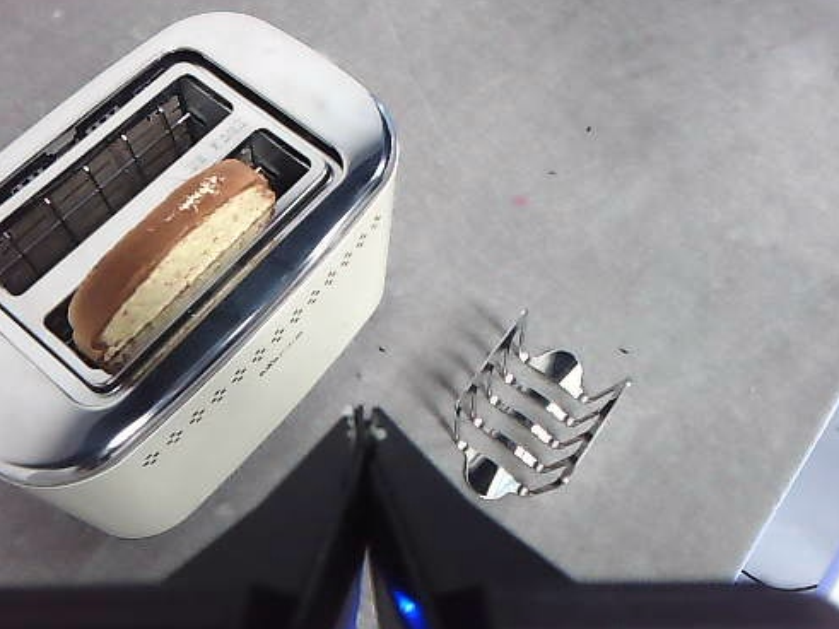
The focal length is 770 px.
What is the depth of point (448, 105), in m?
0.625
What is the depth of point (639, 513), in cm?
48.5
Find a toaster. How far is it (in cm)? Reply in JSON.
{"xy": [125, 446], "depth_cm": 32.2}
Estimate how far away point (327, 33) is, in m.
0.657
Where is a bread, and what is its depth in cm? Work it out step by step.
Position in the image: (217, 212)
Opposite edges: (76, 346), (257, 174)
Span in pixels = sqrt((257 - 76)^2 + (346 - 174)^2) = 250 px
Physical span: about 10.6 cm
Depth = focal length * physical span / span in pixels = 770 * 10.6 / 250 = 32.6 cm
